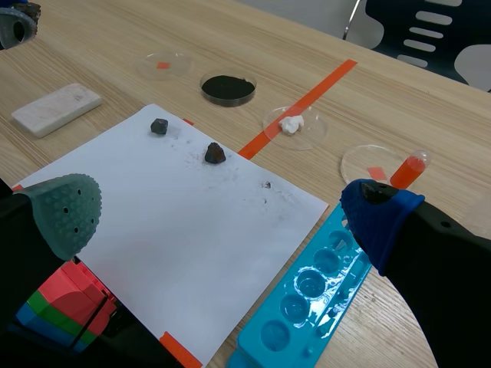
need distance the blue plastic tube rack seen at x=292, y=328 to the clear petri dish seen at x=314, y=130 Estimated: 27.8 centimetres.
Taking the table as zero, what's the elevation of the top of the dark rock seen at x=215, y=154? Its top is 1.7 centimetres up.
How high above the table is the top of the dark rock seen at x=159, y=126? Its top is 1.9 centimetres up.
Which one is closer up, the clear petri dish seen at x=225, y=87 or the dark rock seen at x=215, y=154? The dark rock sits closer.
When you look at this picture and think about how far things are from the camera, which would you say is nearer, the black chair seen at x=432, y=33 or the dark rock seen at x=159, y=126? It's the dark rock.
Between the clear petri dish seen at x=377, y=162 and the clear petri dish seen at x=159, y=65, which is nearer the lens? That's the clear petri dish seen at x=377, y=162.
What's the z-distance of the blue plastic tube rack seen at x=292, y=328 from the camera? Somewhere near 23.0 centimetres.
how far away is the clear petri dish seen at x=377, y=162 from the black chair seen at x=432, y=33 About 94.2 centimetres, straight-line.
